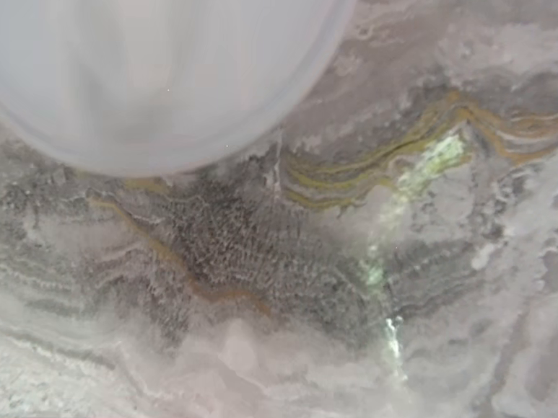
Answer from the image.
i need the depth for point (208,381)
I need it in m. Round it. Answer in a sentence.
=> From the viewpoint of this photo, point (208,381) is 0.14 meters away.
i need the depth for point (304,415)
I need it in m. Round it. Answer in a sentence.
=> From the viewpoint of this photo, point (304,415) is 0.15 meters away.
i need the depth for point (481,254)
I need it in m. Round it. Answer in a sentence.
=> From the viewpoint of this photo, point (481,254) is 0.15 meters away.
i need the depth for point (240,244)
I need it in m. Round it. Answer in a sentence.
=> From the viewpoint of this photo, point (240,244) is 0.14 meters away.
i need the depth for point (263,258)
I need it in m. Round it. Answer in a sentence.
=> From the viewpoint of this photo, point (263,258) is 0.15 meters away.
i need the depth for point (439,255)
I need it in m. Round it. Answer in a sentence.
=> From the viewpoint of this photo, point (439,255) is 0.15 meters away.
